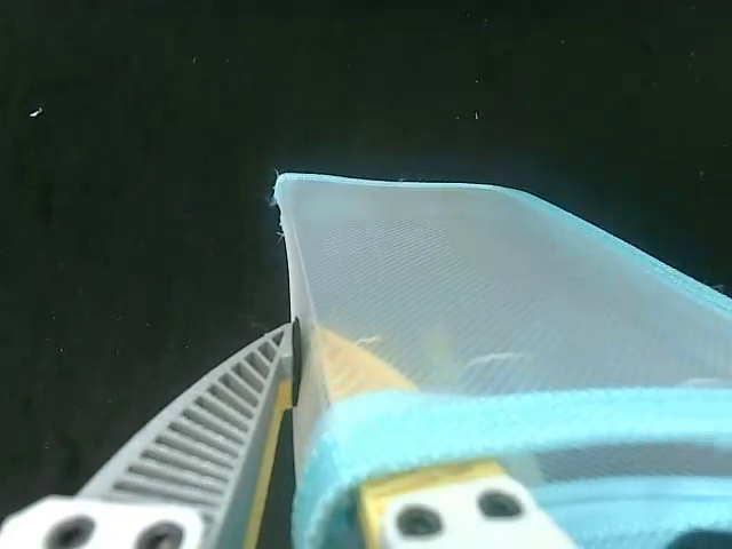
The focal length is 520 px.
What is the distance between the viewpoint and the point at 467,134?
306mm

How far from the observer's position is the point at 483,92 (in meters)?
0.31

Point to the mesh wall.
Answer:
(480,287)

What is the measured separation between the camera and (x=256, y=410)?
4.17 inches

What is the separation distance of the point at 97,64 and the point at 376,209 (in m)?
0.20

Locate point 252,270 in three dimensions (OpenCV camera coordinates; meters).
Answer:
(-0.063, -0.001, 0.289)

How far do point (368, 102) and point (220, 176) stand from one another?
98mm

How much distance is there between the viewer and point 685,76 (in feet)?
1.04

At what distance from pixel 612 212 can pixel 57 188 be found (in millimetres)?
317

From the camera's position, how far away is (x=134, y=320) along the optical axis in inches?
11.10

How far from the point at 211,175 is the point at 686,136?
28.3cm

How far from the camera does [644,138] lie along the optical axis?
310 mm

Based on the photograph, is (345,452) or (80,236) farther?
(80,236)

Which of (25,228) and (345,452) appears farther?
(25,228)

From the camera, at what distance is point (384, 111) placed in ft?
1.01

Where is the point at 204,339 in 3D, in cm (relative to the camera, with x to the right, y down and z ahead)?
(-8.8, 3.6, 28.1)

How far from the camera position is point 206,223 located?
29.3 centimetres
